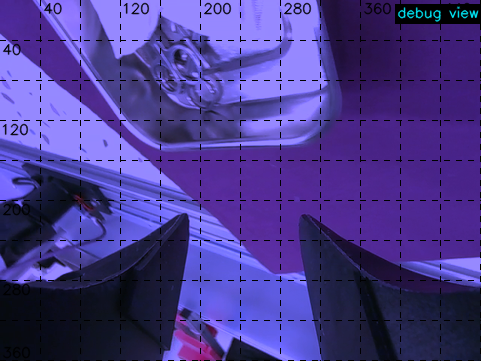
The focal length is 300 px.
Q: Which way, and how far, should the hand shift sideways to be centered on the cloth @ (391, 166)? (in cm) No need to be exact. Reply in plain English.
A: The lateral move that lines the hand up with the cloth @ (391, 166) is 10 centimeters to the right.
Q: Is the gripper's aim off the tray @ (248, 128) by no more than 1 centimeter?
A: No
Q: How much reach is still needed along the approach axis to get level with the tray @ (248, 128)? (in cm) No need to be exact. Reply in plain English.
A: The axial distance from the jaws to the tray @ (248, 128) is 10 centimeters.
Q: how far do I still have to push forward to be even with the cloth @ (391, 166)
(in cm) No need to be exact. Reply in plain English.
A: In the pointing direction, the distance still to close between the jaws and the cloth @ (391, 166) is 5 centimeters.
